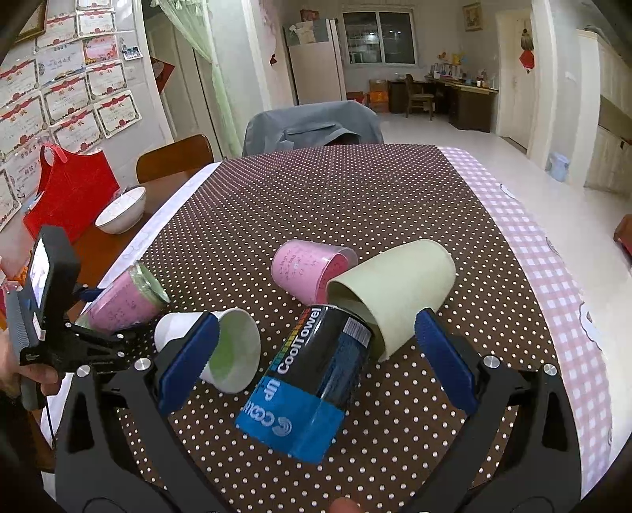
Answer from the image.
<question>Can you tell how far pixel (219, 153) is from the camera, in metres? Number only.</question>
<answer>2.309</answer>
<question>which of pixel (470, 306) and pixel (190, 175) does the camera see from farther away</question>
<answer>pixel (190, 175)</answer>
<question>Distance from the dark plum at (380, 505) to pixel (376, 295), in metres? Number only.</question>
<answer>Dark plum not visible</answer>
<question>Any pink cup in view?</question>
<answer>Yes</answer>
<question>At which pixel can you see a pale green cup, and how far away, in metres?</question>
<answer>(399, 287), 0.186 m</answer>
